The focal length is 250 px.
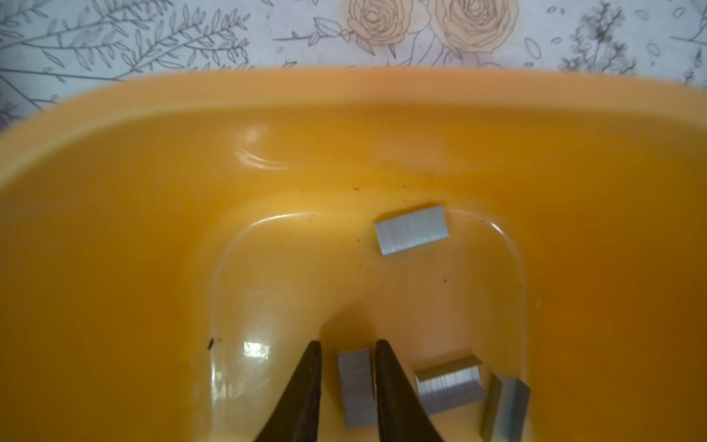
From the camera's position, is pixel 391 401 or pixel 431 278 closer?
pixel 391 401

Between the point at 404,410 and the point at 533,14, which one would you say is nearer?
the point at 404,410

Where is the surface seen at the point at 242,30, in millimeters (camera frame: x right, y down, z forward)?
(-44, -71, 101)

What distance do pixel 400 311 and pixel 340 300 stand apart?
25 mm

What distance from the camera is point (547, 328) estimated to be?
0.096m

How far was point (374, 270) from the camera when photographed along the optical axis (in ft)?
0.326

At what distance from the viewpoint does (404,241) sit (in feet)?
0.306

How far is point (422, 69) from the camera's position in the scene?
10.6 cm

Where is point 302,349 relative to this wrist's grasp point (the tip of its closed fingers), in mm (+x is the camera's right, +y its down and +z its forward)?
(-18, 0, 4)

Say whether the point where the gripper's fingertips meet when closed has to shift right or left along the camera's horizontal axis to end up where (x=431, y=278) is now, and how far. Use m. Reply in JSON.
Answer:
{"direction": "right", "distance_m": 0.034}

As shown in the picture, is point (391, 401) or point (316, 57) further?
point (316, 57)

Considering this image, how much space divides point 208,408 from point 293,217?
0.250 feet

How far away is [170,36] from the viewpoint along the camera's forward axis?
0.327 feet

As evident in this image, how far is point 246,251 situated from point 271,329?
31mm

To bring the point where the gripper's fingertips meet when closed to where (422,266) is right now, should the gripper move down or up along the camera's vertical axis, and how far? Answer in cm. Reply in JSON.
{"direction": "up", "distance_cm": 3.1}

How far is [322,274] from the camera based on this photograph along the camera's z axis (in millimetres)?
98

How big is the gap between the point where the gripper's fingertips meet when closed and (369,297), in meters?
0.022

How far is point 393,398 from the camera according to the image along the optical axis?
0.066 meters

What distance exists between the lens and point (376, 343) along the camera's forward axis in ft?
0.317

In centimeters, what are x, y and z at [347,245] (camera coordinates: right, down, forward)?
(-0.1, 1.1, 9.8)

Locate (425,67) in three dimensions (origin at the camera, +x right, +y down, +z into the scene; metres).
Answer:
(0.033, -0.059, 0.106)

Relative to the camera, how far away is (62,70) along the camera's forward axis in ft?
0.319

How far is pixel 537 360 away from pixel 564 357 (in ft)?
0.034

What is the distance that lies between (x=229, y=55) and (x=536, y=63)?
0.131 m
